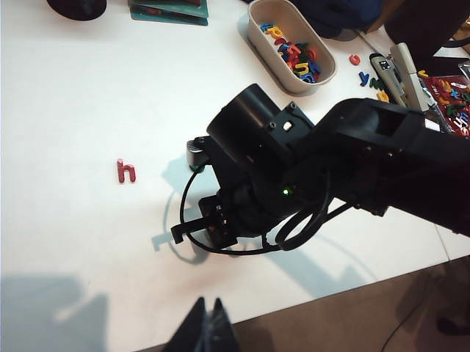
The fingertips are 0.328 metres off the table.
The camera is 0.427 metres above the table.
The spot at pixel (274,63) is 0.023 metres above the table.
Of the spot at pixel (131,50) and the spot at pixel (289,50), the spot at pixel (289,50) is higher.
